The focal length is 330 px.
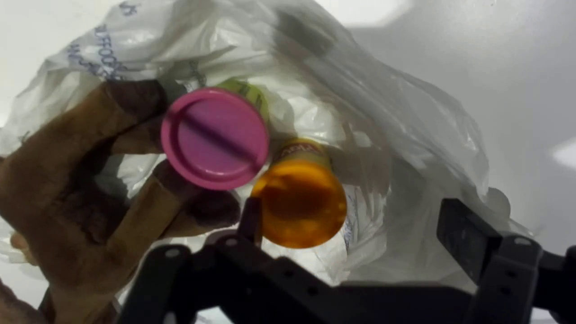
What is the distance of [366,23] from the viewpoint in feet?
0.59

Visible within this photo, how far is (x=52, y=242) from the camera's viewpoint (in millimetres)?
188

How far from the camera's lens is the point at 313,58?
136mm

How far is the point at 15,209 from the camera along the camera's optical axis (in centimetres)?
18.0

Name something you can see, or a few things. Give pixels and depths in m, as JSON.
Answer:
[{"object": "orange-lidded Play-Doh tub", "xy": [299, 204], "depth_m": 0.170}]

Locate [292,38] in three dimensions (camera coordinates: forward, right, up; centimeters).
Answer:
(13.3, 0.1, 5.1)

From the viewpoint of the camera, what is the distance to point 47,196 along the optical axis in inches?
6.97

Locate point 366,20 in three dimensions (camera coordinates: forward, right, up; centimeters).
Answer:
(17.8, 4.1, 7.8)

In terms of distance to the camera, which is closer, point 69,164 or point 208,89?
point 208,89

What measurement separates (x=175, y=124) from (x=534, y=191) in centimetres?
22.8

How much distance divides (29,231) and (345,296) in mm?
192

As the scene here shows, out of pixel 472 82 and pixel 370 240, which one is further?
pixel 370 240

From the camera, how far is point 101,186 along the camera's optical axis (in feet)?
0.72

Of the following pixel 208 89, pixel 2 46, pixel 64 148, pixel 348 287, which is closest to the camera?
pixel 348 287

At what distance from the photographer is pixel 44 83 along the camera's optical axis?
158 millimetres

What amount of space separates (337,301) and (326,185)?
89 mm

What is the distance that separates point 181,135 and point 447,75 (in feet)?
0.49

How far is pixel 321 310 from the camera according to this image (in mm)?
76
